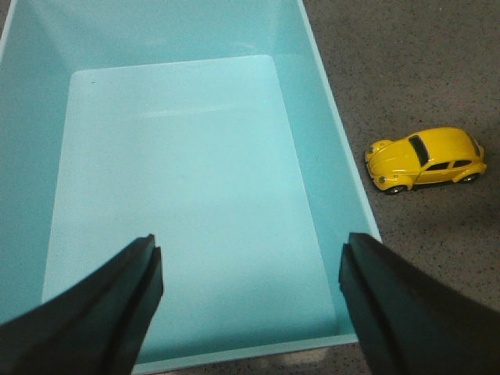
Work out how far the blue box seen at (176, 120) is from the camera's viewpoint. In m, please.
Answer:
It's roughly 0.376 m from the lens.
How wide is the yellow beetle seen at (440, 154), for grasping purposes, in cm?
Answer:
Close to 4.5 cm.
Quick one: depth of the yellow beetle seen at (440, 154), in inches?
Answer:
12.5 in.
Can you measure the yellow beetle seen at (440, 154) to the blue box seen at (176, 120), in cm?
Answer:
It's about 23.9 cm.
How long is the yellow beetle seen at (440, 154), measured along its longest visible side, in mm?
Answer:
98 mm, roughly.
